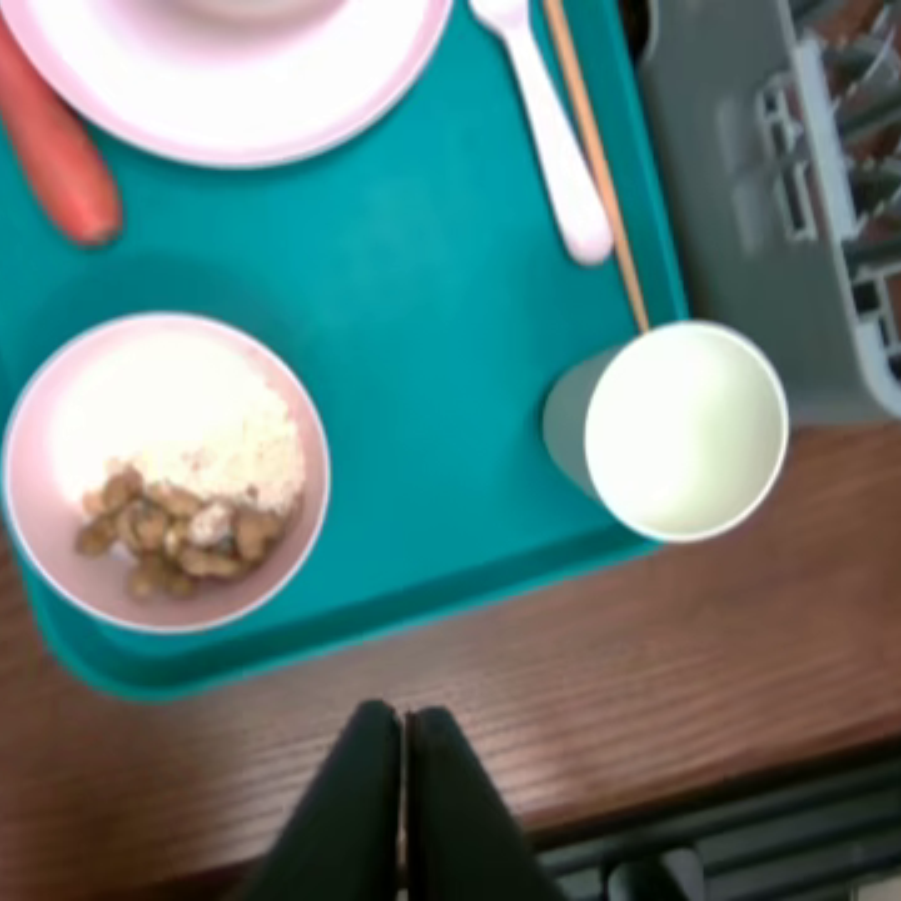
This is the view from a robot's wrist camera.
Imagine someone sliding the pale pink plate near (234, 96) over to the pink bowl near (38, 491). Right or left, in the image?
left
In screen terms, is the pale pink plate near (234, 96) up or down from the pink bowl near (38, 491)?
up
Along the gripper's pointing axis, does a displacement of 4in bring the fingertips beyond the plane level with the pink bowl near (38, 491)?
no
